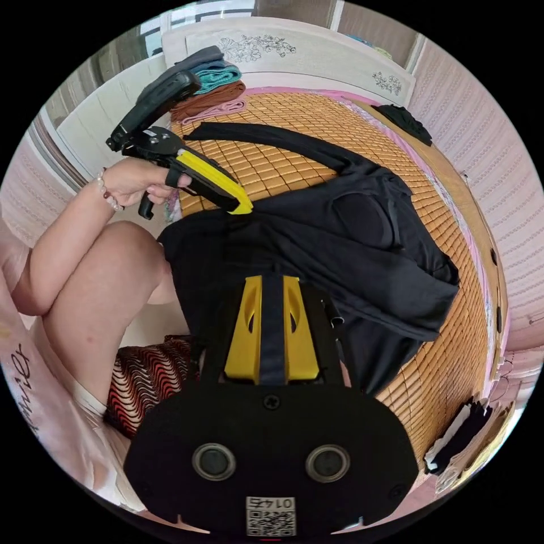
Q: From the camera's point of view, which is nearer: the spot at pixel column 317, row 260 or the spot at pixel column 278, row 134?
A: the spot at pixel column 317, row 260
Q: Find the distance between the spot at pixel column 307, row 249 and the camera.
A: 18.8 cm
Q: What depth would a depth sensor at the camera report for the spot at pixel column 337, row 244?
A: 19.2 cm
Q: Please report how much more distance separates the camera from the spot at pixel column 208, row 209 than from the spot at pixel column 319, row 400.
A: 16.3 cm
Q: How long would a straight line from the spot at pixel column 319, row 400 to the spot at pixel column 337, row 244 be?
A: 18.3 cm
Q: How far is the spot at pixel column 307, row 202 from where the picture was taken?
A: 20.6 cm
